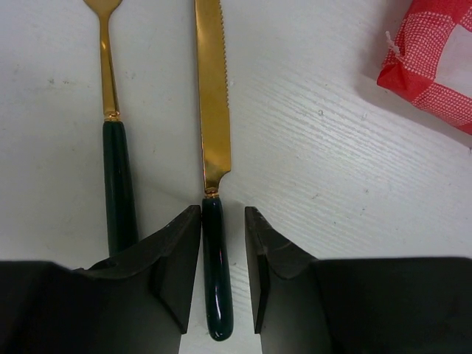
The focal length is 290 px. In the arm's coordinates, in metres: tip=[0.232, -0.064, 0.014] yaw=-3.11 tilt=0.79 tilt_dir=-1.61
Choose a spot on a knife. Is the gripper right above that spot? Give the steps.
Knife: at (212, 110)
Going straight down, the gripper lands at: (226, 211)
Offset right in the image ≈ -0.006 m
Offset up in the image ≈ 0.051 m
Image right, in the arm's axes = (cos(yaw), sin(yaw)) = (cos(-3.11), sin(-3.11)) = (-1.000, -0.032)
Image up, in the arm's axes = (-sin(yaw), cos(yaw)) = (0.032, -1.000)
Move = offset right × image right + offset up × image up = -0.006 × (-1.000, -0.032) + 0.051 × (0.032, -1.000) = (0.008, -0.051) m
Target = tip + move = (0.232, -0.064) + (0.008, -0.051) = (0.240, -0.115) m
Length of the move = √(0.008² + (-0.051)²) = 0.052 m
Lined up (within 0.02 m)? 0.052 ≥ 0.02, so no
